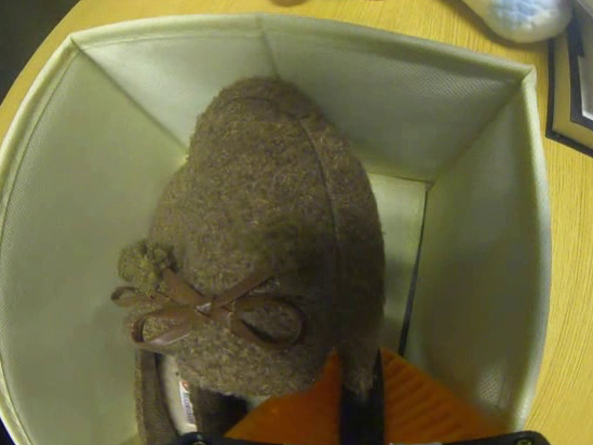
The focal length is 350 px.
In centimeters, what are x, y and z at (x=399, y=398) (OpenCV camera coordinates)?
(3.0, 6.5, 9.7)

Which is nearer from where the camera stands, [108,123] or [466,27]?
[108,123]

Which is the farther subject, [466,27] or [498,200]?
[466,27]

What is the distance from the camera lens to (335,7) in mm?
298

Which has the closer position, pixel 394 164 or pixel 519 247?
pixel 519 247

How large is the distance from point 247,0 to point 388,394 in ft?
1.357

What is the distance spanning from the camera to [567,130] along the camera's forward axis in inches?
8.91

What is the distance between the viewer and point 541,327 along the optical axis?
7.5 centimetres

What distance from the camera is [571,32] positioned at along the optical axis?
0.206 metres

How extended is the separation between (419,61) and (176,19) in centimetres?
8.8

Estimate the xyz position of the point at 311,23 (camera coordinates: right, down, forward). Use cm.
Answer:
(0.2, -7.2, 9.6)

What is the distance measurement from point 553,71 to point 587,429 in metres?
0.411

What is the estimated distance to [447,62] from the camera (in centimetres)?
9.3

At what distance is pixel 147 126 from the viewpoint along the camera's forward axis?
0.187 metres

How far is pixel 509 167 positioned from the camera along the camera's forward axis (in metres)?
0.102

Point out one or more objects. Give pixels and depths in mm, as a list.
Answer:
- open storage box (58, 243): 137 mm
- brown fuzzy shoe (263, 243): 123 mm

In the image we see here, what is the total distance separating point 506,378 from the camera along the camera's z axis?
82 millimetres

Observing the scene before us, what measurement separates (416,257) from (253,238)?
5.72 inches
